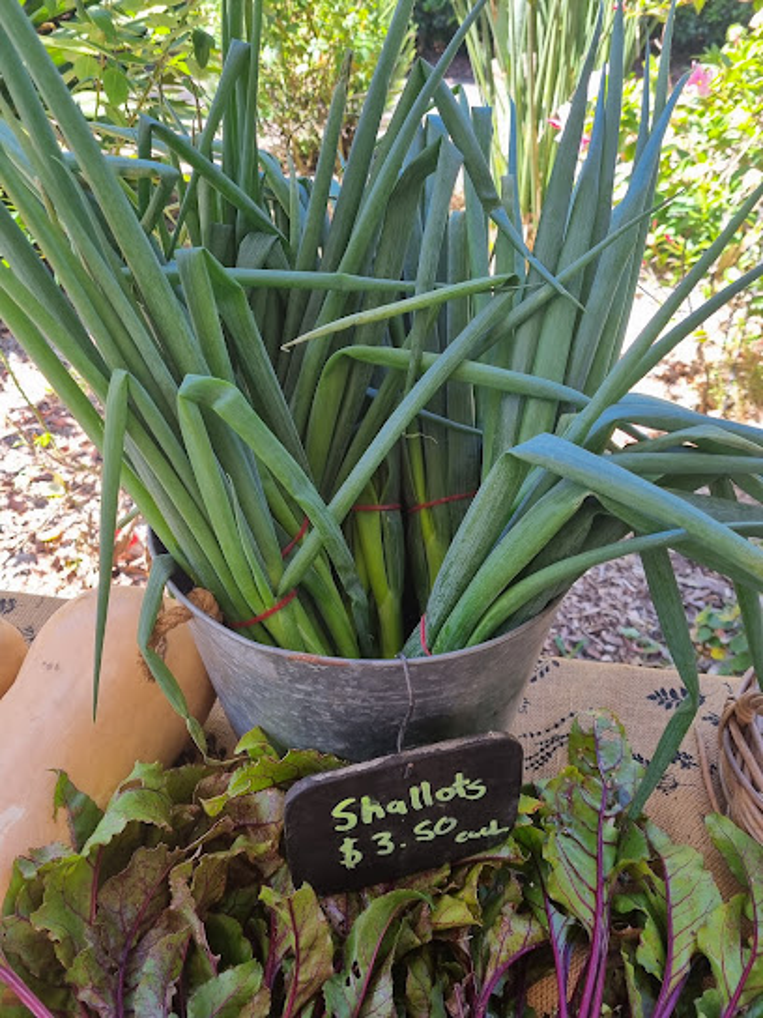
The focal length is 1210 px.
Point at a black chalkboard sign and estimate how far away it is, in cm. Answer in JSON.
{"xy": [403, 813], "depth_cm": 85.1}
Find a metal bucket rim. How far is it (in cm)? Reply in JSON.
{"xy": [354, 661], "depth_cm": 79.3}
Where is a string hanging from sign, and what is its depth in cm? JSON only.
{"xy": [410, 702], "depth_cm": 81.3}
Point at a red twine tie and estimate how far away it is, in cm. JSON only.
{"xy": [268, 612], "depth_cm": 84.4}
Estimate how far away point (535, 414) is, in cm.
86.3
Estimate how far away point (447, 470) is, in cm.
93.3
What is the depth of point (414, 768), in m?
0.824
